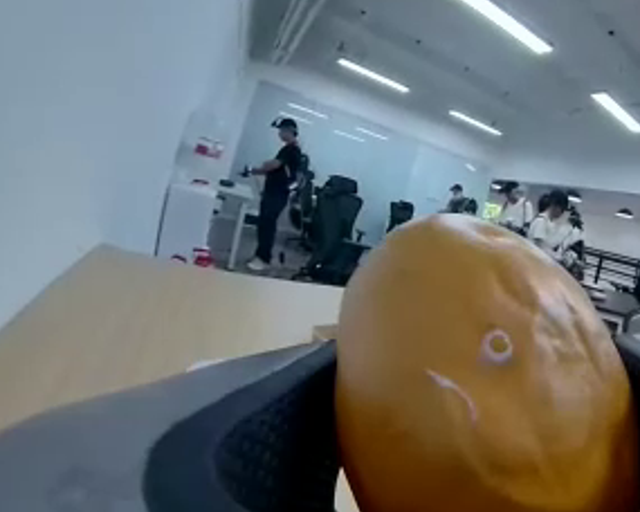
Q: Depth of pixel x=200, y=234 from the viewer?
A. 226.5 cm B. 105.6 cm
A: A. 226.5 cm
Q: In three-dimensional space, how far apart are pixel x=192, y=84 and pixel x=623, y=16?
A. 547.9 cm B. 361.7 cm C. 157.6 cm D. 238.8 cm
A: B. 361.7 cm
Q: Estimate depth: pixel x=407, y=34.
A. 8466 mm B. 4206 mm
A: B. 4206 mm
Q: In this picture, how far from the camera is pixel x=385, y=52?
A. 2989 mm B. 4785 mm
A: B. 4785 mm
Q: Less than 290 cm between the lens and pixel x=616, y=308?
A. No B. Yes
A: B. Yes
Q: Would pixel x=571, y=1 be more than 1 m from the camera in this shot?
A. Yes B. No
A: A. Yes
